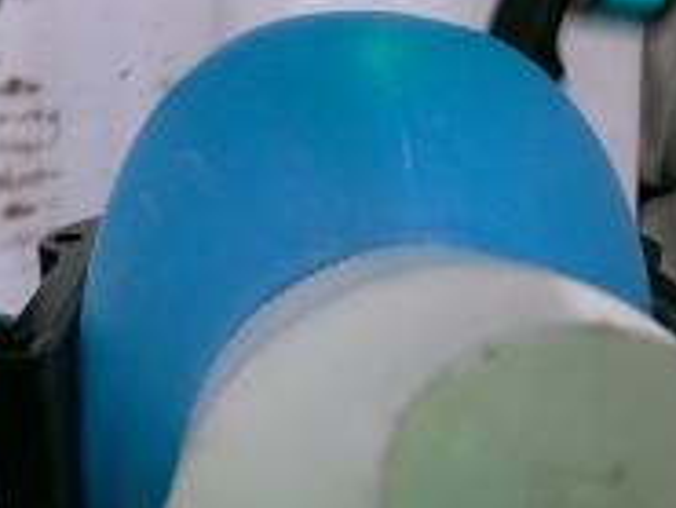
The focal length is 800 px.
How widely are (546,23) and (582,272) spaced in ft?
0.255

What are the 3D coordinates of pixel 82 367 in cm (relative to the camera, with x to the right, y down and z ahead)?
(-2.8, 1.2, 8.5)

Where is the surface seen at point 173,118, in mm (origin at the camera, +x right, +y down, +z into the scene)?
(-18, -14, 84)

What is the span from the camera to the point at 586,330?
0.054m

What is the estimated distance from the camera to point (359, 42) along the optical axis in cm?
8.3

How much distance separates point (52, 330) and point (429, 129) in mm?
45

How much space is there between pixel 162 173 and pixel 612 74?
276mm

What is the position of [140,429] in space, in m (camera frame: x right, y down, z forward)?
(-0.020, 0.017, 0.077)

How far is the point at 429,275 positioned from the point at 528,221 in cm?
2.1

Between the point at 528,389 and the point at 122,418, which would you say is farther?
the point at 122,418

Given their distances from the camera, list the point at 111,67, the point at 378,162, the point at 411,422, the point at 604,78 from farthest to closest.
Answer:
the point at 604,78
the point at 111,67
the point at 378,162
the point at 411,422

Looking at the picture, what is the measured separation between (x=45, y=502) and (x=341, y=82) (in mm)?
54

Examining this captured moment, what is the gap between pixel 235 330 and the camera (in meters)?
0.070

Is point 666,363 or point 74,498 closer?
point 666,363

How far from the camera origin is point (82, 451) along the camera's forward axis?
8.5 cm

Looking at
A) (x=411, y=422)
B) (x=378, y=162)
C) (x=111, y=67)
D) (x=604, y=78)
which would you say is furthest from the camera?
(x=604, y=78)

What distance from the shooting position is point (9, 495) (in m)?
0.082

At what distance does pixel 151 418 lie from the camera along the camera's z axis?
0.076 m

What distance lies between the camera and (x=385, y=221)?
0.073 metres

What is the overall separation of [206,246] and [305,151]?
0.013 metres

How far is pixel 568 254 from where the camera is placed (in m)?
0.079

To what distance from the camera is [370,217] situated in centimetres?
7.3

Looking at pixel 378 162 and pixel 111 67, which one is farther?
pixel 111 67
